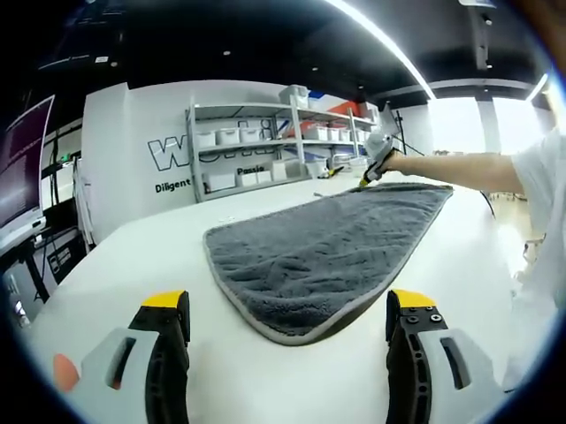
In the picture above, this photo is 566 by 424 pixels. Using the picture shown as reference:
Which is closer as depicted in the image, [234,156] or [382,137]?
[382,137]

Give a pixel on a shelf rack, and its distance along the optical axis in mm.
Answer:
[283,141], 2539 mm

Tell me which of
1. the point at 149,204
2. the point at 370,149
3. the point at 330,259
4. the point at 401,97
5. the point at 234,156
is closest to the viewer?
the point at 330,259

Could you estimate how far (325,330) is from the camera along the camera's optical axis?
106 millimetres

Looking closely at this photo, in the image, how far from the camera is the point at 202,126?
7.873 ft

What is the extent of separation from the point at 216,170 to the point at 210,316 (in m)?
2.775

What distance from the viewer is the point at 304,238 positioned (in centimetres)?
27.7

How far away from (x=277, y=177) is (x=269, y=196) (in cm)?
205.2

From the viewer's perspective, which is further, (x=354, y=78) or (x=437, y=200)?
(x=354, y=78)

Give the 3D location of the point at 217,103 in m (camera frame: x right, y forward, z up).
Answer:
(-0.865, 1.952, 1.345)

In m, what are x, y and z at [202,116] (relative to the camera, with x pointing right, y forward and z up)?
(-1.184, 2.201, 1.338)

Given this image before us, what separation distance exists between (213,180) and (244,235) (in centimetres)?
223.4

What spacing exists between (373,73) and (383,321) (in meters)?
4.931

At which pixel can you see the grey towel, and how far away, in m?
[327, 252], 0.216 m

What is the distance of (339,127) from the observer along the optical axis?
406.1cm

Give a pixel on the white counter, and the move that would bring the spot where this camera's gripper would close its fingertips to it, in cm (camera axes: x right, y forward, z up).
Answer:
[133, 265], offset (-27.1, 11.6, -4.7)

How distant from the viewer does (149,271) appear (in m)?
0.220

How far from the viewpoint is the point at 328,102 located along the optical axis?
12.996 ft

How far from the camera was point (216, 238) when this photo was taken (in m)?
0.326

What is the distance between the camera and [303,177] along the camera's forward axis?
274.4cm
